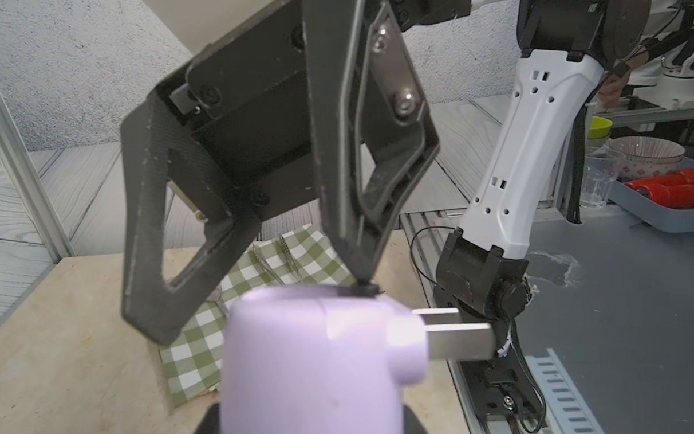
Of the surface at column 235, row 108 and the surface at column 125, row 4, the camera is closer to the surface at column 235, row 108.
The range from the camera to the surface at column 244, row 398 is 69 millimeters.
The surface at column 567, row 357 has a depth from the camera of 507 millimeters.
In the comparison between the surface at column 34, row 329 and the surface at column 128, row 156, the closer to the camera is the surface at column 128, row 156.
